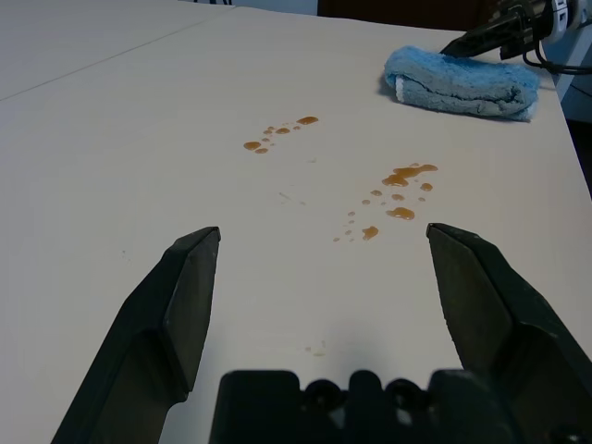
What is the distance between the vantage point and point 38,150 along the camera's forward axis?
30.6 centimetres

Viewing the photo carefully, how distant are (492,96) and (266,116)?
228 mm

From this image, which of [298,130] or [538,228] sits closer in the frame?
[538,228]

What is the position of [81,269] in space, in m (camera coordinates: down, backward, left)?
(0.026, -0.205, 0.121)

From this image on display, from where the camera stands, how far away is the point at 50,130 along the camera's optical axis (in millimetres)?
334

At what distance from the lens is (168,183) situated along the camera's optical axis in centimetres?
27.4

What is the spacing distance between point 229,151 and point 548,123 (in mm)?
322

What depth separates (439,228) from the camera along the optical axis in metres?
0.110

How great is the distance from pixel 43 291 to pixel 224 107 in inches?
10.08

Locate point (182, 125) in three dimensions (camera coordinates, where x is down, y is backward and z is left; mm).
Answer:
(-94, -350, 108)

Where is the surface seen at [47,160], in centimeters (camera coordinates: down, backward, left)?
(-5.1, -29.5, 20.1)

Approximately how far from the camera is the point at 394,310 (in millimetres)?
190

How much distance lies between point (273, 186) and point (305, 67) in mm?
288

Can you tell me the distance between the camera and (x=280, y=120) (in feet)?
1.196

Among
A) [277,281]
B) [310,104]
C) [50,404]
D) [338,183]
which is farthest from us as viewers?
[310,104]

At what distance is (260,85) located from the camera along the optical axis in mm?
439

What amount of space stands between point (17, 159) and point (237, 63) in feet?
0.996

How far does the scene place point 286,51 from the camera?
0.550m

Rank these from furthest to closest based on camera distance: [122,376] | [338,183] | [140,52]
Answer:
1. [140,52]
2. [338,183]
3. [122,376]

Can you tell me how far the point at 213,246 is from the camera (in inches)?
4.38

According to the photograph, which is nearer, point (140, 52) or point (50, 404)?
point (50, 404)

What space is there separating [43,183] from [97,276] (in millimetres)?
118

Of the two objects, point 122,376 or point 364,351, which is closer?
point 122,376
